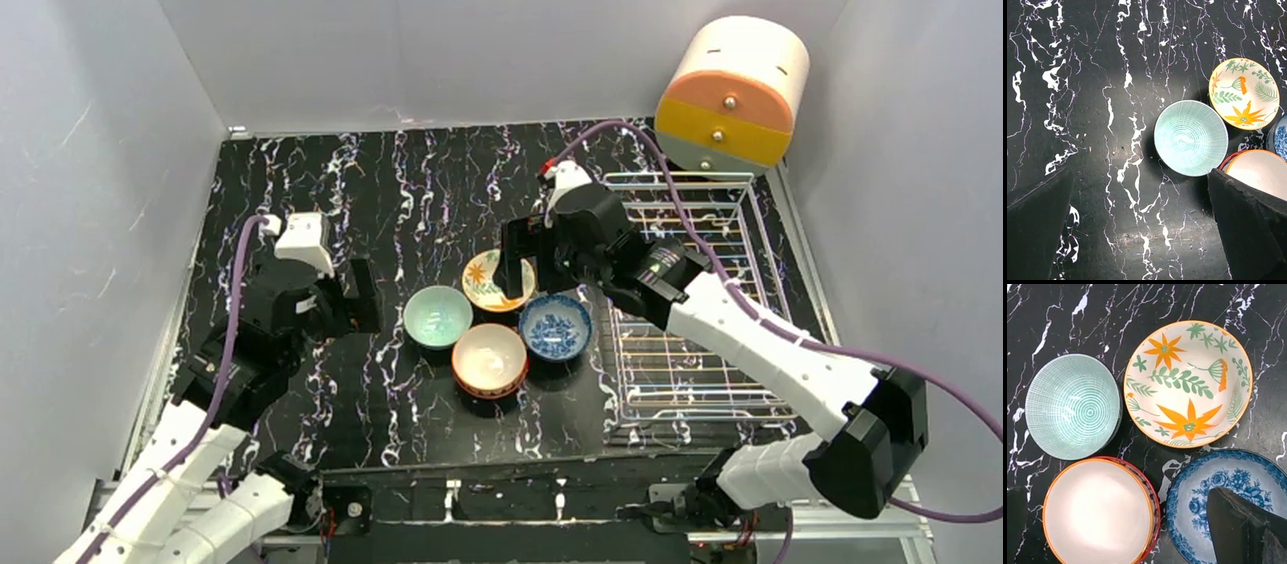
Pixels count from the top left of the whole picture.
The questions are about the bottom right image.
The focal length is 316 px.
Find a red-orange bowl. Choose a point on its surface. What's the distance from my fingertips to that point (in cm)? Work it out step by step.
Where the fingertips would meet: at (1117, 492), depth: about 14.9 cm
Red-orange bowl: at (1099, 518), depth: about 32.0 cm
Ahead = object depth - fingertip depth = 32.0 - 14.9 = 17.1 cm
Right of the fingertips: about -2.7 cm
Down from the fingertips: about 4.5 cm
Total distance = sqrt(ahead^2 + right^2 + down^2) = sqrt(17.1^2 + (-2.7)^2 + 4.5^2) = 17.9 cm
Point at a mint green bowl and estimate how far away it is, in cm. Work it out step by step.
Position in the image: (1073, 406)
Edge pixels: (1027, 425), (1118, 388)
Apparent size = sqrt((1118 - 1027)^2 + (425 - 388)^2) = 98 px
True size: about 10.9 cm
Depth = focal length * true size / apparent size = 316 * 10.9 / 98 = 35.1 cm
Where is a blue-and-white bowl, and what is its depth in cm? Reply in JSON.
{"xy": [1193, 501], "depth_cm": 32.6}
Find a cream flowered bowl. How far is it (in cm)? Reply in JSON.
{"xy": [1187, 383], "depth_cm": 33.9}
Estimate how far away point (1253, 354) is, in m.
0.329
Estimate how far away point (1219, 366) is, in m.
0.321
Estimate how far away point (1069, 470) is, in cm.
30.7
